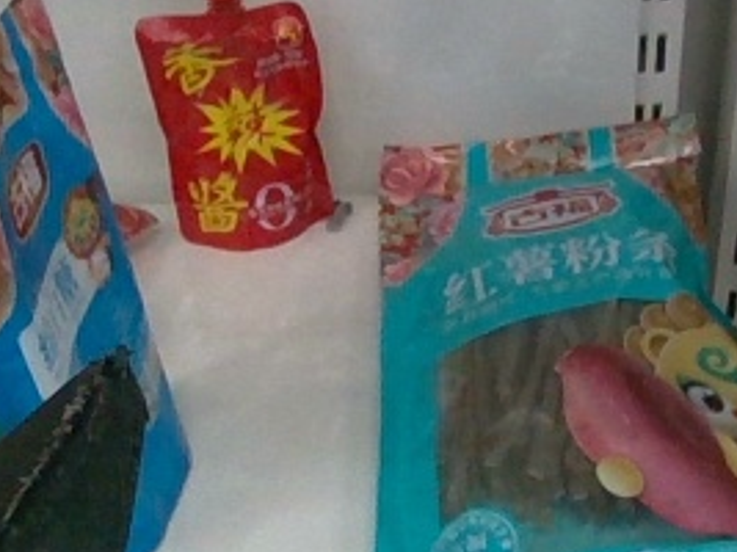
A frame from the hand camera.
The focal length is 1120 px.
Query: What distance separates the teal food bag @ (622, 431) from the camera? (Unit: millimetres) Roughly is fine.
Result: 470 mm
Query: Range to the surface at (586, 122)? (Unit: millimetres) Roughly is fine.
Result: 699 mm
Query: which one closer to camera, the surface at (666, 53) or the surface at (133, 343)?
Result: The surface at (133, 343)
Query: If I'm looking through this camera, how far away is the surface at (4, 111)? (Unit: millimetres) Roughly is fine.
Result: 427 mm
